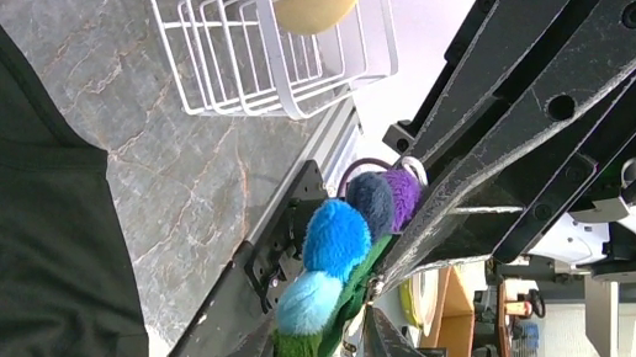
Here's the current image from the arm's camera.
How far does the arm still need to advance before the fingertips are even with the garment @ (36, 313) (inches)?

2.3in

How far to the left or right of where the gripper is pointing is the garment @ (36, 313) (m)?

Left: 0.156m

